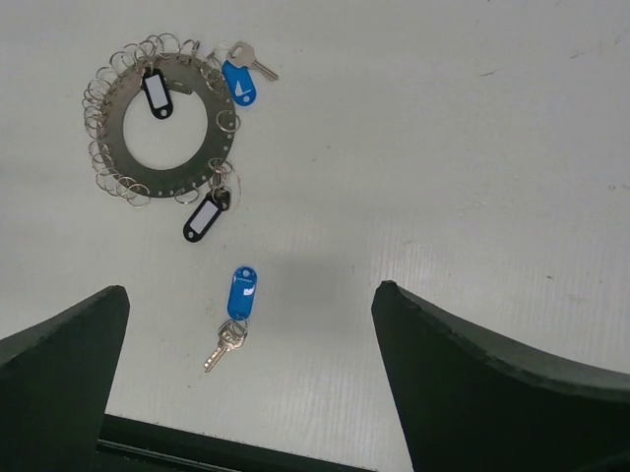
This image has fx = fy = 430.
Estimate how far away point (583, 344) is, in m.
0.334
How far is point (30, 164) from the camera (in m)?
0.436
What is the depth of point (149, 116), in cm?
41.2
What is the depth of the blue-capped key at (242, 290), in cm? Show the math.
Actual size ≈ 4.9 cm
Endpoints: (237, 320), (247, 267)
Size in pixels = √((247 - 237)² + (320 - 267)²) = 54 px
Distance = focal length · actual size / size in pixels = 430 · 4.9 / 54 = 39.0 cm
